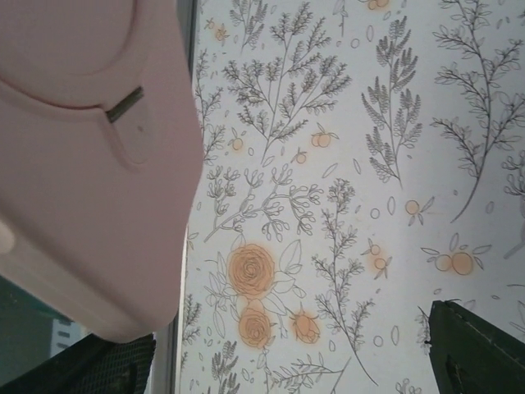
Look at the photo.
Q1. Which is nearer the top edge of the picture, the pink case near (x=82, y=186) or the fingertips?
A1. the pink case near (x=82, y=186)

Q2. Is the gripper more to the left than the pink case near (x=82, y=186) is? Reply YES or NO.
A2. NO

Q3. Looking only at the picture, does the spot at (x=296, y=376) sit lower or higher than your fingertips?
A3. lower

